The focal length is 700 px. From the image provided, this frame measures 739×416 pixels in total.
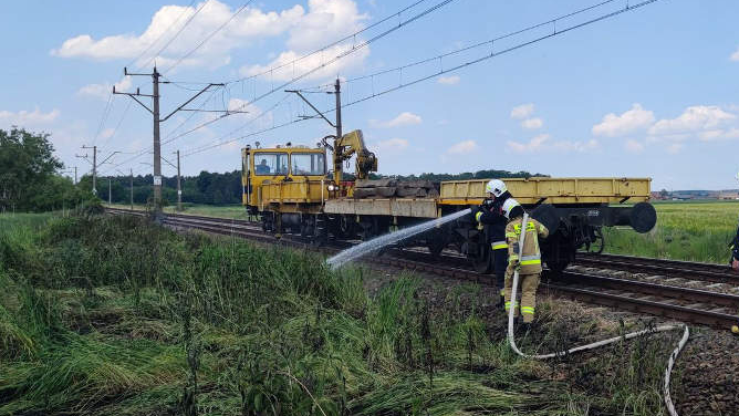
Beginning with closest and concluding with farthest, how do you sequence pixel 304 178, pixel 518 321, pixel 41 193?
1. pixel 518 321
2. pixel 304 178
3. pixel 41 193

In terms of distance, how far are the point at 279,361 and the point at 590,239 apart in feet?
26.7

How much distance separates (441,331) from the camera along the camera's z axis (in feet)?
22.9

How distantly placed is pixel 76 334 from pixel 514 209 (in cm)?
501

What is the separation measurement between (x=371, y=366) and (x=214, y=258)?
4970 millimetres

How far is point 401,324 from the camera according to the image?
731 cm

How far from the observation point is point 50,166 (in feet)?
189

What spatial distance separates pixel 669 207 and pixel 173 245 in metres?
50.5

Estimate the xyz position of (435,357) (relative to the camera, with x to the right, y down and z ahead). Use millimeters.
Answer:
(585, 1340, 6241)

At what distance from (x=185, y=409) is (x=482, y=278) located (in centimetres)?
830

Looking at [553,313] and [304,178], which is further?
[304,178]

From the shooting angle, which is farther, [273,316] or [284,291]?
[284,291]

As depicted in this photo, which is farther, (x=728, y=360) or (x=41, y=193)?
(x=41, y=193)

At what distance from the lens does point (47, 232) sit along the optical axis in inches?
792

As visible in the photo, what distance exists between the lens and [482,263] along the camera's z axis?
38.5 ft

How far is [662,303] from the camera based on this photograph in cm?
893

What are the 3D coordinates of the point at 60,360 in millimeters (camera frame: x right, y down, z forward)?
(-2577, 1269, 5741)

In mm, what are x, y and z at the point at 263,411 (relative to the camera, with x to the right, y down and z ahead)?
(-511, 982, 3354)

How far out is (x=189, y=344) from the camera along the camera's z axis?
5.79 meters

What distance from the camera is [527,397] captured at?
4.88 meters

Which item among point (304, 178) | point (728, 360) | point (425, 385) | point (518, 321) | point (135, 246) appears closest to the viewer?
point (425, 385)

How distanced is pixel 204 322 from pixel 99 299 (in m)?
2.28

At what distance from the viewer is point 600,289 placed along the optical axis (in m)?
10.7
